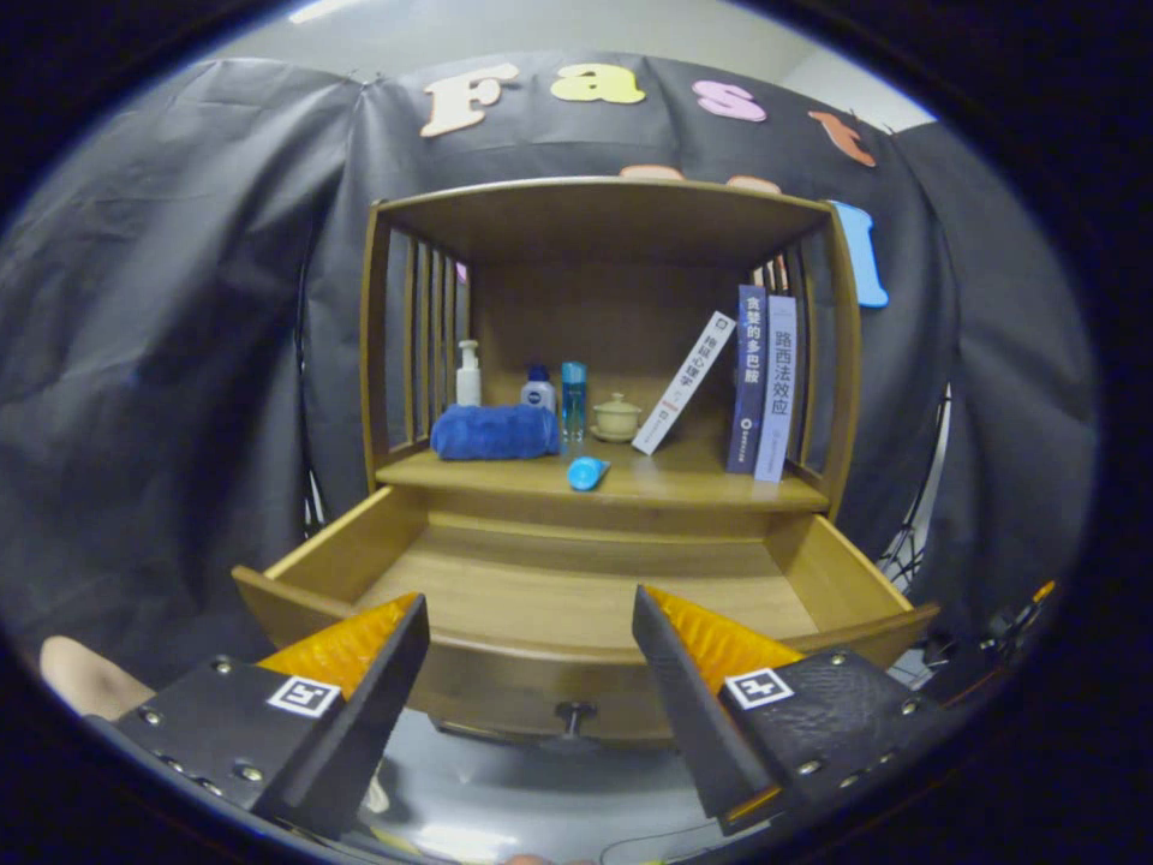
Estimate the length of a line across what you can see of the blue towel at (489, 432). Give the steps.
Real size: about 16.9 cm
Edge pixels: (431, 433), (557, 431)
Size in pixels = sqrt((557 - 431)^2 + (433 - 431)^2) = 126 px
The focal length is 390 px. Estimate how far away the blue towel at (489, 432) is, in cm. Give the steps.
Depth = focal length * real size / size in pixels = 390 * 16.9 / 126 = 52.3 cm
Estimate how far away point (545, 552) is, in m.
0.483
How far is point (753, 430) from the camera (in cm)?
43.7
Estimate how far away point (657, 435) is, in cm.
54.5
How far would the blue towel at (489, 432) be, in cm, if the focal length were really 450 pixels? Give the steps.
Depth = focal length * real size / size in pixels = 450 * 16.9 / 126 = 60.4 cm
